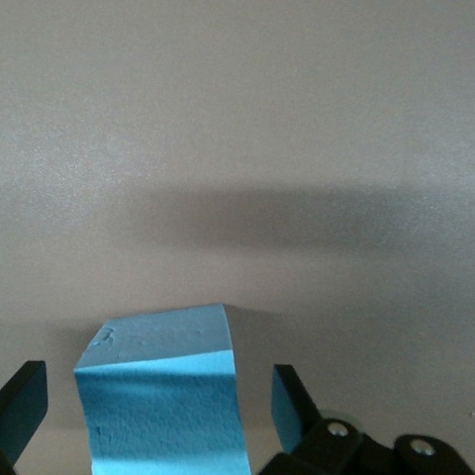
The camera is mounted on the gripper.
Distance between end-effector fingertips and the blue block at (x=155, y=373)?
0.034 metres

